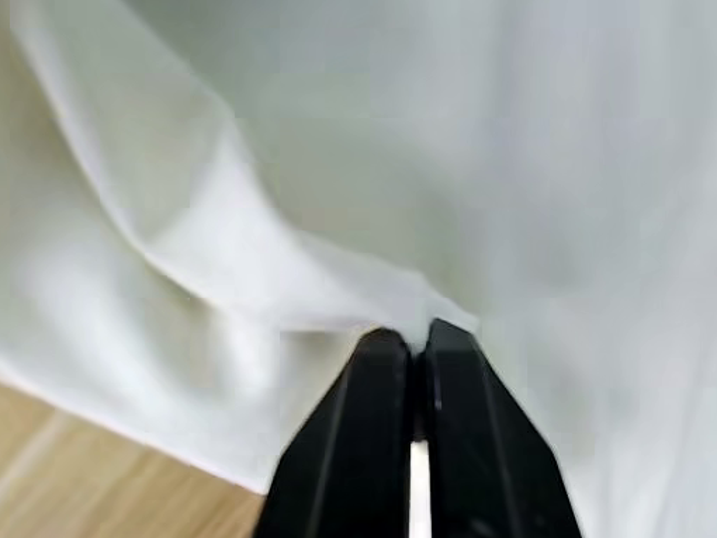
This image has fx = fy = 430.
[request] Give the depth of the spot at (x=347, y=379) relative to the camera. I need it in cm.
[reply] 7.0 cm
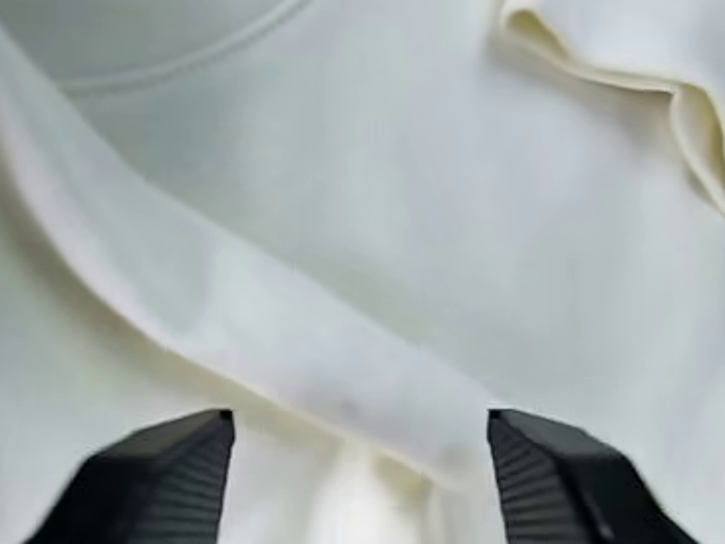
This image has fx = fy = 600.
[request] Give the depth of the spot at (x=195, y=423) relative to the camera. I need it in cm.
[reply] 8.7 cm
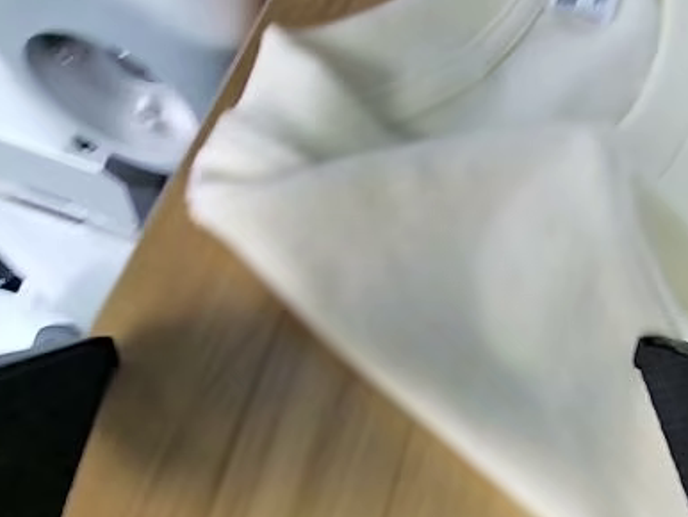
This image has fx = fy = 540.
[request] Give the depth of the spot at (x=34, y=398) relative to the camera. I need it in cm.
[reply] 7.1 cm
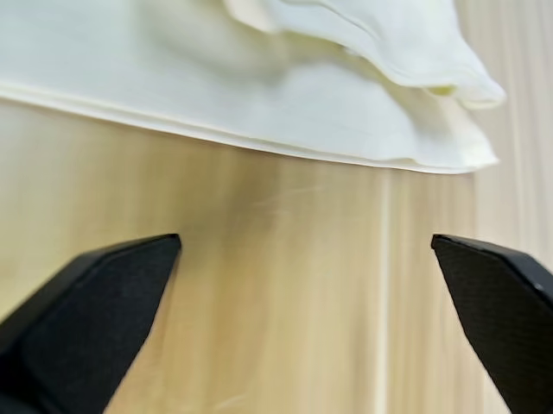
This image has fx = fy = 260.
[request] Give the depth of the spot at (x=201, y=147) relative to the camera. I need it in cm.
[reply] 10.9 cm
